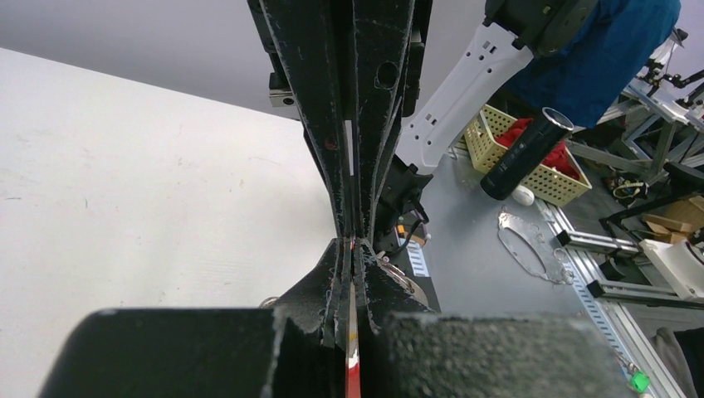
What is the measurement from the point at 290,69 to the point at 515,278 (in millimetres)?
640

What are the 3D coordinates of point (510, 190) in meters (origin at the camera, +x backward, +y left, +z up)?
(-0.796, -0.340, 0.027)

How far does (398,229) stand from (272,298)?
0.837 ft

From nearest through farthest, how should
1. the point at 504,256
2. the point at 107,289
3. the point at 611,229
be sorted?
the point at 107,289, the point at 504,256, the point at 611,229

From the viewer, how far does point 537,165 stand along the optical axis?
755 millimetres

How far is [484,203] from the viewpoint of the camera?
2.583 ft

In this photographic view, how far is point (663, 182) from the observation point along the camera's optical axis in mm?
3209

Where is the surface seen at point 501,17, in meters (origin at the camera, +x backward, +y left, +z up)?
(-0.412, -0.167, 0.213)

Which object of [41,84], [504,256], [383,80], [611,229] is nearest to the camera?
[383,80]

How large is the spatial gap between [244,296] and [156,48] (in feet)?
1.588

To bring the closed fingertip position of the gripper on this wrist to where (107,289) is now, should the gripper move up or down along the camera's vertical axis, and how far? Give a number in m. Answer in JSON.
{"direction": "down", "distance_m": 0.076}

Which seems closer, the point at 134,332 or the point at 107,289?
the point at 134,332

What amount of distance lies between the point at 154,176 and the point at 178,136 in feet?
0.317

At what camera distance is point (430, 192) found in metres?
0.736

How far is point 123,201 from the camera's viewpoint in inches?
18.10

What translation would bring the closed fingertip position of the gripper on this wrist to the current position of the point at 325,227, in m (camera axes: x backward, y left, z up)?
(-0.413, 0.046, -0.021)

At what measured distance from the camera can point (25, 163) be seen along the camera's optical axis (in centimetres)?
44.4

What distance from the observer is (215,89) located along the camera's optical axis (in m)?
0.701

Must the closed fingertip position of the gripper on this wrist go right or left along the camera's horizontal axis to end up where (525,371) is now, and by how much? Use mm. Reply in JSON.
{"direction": "right", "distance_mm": 16}

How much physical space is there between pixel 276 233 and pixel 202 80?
370 millimetres

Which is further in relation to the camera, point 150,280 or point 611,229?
point 611,229

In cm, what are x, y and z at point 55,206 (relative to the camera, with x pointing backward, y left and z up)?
(-42.3, 35.8, -0.4)

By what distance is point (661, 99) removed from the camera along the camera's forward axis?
2543 mm

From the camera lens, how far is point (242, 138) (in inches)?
24.71

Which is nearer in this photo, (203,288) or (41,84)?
(203,288)

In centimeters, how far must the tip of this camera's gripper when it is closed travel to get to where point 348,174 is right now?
3.0

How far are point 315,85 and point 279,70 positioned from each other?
54 millimetres
